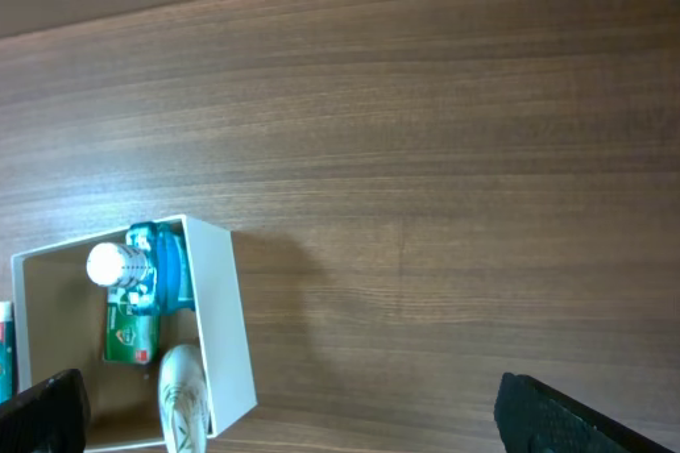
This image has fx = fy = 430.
For the fingers to line up with the container at pixel [226, 329], the hand should shift 0.073 m to the left.
The image puts the container at pixel [226, 329] at a depth of 0.398 m.
